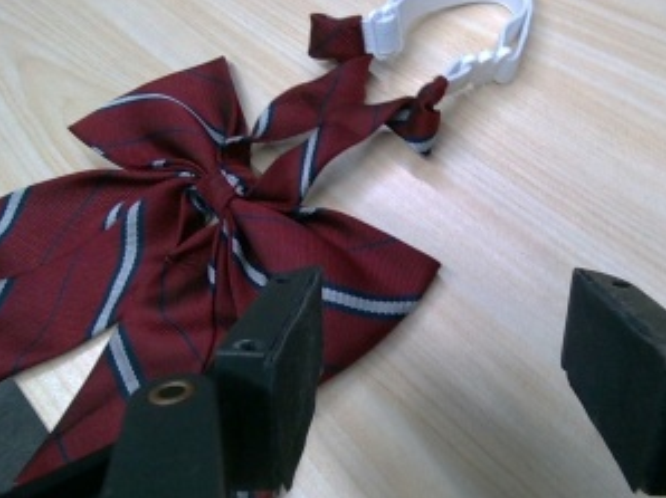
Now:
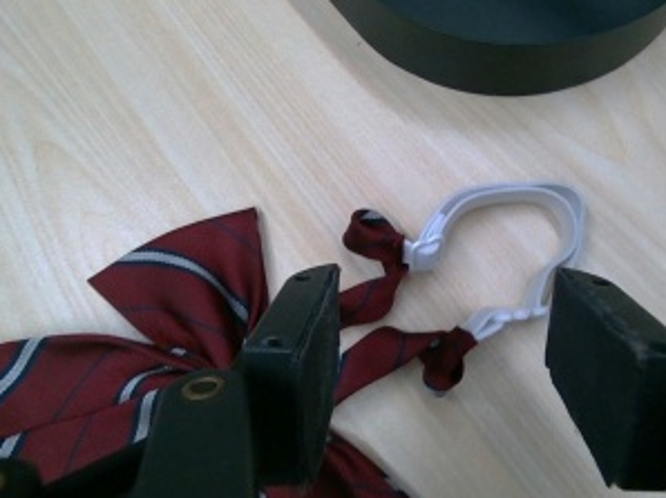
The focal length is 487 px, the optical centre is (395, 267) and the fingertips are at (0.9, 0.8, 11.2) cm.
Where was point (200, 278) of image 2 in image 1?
[174, 106]
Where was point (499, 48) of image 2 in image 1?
out of view
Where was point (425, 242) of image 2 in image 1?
[381, 10]
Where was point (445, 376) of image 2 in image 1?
[422, 128]
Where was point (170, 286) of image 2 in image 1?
[147, 116]
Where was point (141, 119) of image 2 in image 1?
[115, 23]
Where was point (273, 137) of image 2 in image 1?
[235, 9]
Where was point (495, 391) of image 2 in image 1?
[480, 146]
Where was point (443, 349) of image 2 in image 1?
[413, 116]
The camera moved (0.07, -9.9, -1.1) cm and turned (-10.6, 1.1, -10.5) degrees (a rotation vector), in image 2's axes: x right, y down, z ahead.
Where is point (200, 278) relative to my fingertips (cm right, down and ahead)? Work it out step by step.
In image 1: (174, 106)
Lens distortion: small
Without the rotation = (174, 106) rotated by (10.6, -1.1, 10.5) degrees = (187, -48)
Parallax in y = -48 - 278 = -326 px
Pixels from centre = -48 - 267 = -315 px
Depth = (focal length * move down - pixels from centre * move ahead) / parallax = (487 * (-9.9) - (-315) * (-1.1)) / (-326) = (-4821.3 - 346.5) / (-326) = -5167.8 / (-326) = 15.9 cm
Right of the camera = (x - centre x) * depth / focal length = (200 - 395) * 15.9 / 487 = -6.4 cm
Down from the camera = (y - centre y) * depth / focal length = (278 - 267) * 15.9 / 487 = 0.4 cm
Offset = (right, down, depth) - fingertips = (-6.4, 0.4, 15.9) - (0.9, 0.8, 11.2) = (-7.3, -0.4, 4.7) cm
Between the fingers? no
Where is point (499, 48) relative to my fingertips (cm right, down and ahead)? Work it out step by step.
In image 1: out of view, so can't triangulate
Estimated depth ~ 15.5 cm
Right of the camera = (x - centre x) * depth / focal length = (499 - 395) * 15.5 / 487 = 3.3 cm
Down from the camera = (y - centre y) * depth / focal length = (48 - 267) * 15.5 / 487 = -7.0 cm
Offset = (right, down, depth) - fingertips = (3.3, -7.0, 15.5) - (0.9, 0.8, 11.2) = (2.4, -7.8, 4.3) cm
Between the fingers? no
